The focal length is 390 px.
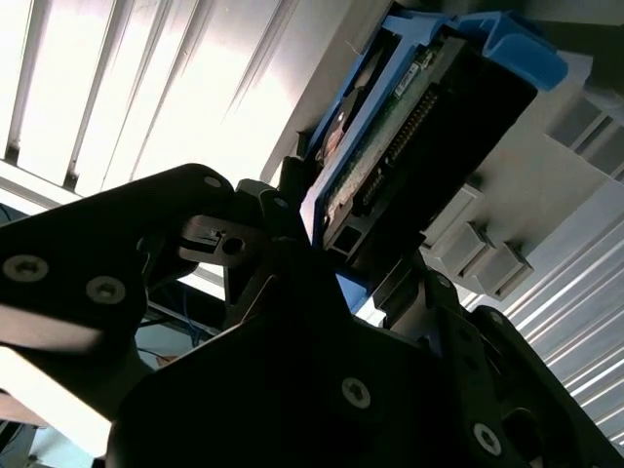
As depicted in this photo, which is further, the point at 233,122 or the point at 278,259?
the point at 233,122

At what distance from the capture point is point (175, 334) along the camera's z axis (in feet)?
4.353

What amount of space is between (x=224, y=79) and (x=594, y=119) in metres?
0.218

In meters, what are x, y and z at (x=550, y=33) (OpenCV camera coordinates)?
(0.088, -0.073, 0.141)

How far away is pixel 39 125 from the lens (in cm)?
25.2

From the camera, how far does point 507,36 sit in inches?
3.04

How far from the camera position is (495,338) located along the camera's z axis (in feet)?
0.359

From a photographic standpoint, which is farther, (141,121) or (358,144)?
(141,121)

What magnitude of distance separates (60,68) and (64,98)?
0.018 m

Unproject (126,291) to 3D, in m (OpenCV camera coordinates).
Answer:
(-0.033, 0.011, 0.069)

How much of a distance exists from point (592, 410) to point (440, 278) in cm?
42.3

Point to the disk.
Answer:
(418, 126)

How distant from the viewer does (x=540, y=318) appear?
1.108ft

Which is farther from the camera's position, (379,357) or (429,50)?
(429,50)

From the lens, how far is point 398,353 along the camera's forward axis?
8.5cm

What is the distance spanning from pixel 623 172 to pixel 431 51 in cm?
20.8

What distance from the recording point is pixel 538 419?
0.090 meters

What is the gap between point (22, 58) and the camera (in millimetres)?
230
